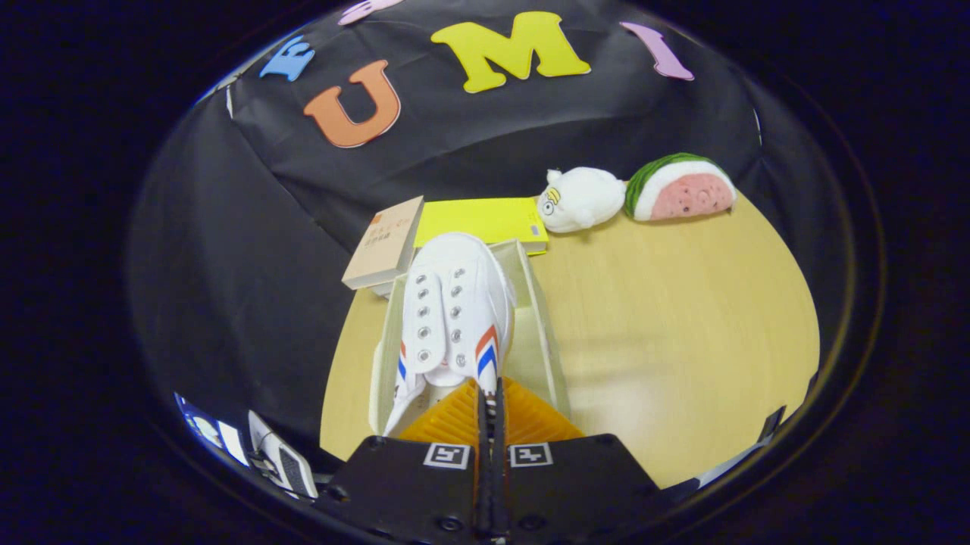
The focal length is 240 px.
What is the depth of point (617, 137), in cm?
52.0
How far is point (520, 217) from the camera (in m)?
0.505
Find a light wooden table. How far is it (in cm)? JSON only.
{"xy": [682, 318], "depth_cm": 29.7}
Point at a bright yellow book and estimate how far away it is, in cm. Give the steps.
Pixel: (485, 219)
Edge pixels: (420, 219), (543, 227)
Size in pixels = √((543 − 420)² + (227 − 219)²) = 123 px
True size ≈ 26.6 cm
Depth = focal length × true size / size in pixels = 240 × 26.6 / 123 = 51.9 cm
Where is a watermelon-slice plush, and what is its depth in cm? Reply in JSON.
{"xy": [680, 188], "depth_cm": 34.2}
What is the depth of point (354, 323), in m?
0.563
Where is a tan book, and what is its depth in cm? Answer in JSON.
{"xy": [383, 242], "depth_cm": 50.9}
